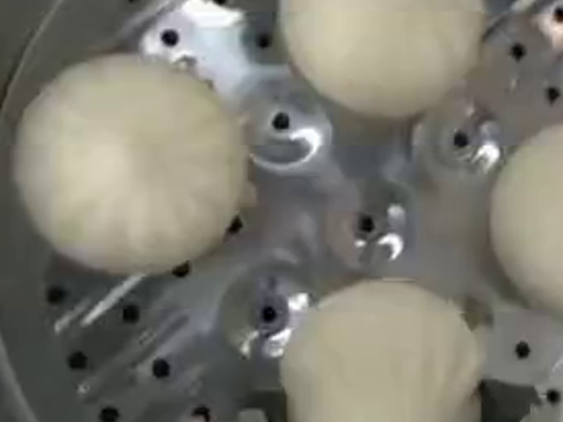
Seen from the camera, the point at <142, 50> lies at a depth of 26 cm.
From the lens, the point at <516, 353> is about 26 cm away.
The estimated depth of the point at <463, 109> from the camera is 26 cm.
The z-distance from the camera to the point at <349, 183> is 26 cm.
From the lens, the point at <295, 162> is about 26 cm away.
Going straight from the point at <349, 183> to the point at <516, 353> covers 10 cm.
